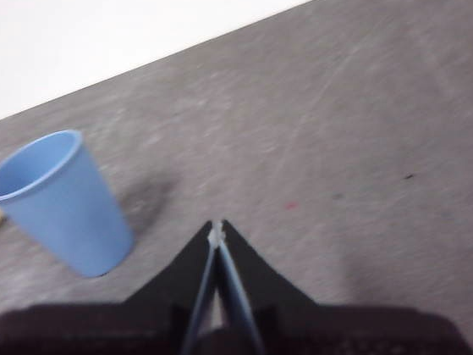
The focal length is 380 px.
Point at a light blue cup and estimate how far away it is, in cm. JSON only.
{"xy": [50, 187], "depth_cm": 26.4}
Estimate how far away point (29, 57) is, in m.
0.790
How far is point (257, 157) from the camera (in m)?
0.369
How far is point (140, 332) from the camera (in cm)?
4.4
